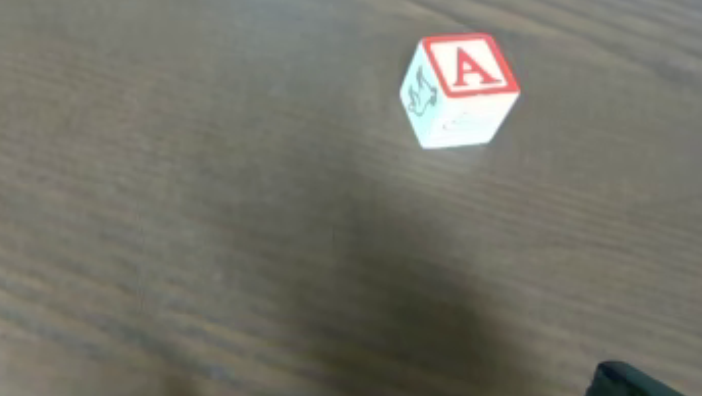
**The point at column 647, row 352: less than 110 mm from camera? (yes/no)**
no

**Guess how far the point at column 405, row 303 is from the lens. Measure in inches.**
8.7 in

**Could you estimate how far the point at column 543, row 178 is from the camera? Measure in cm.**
26.3 cm

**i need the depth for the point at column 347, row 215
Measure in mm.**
235 mm

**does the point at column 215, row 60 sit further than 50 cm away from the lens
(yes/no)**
no

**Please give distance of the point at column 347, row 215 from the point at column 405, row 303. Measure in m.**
0.036 m

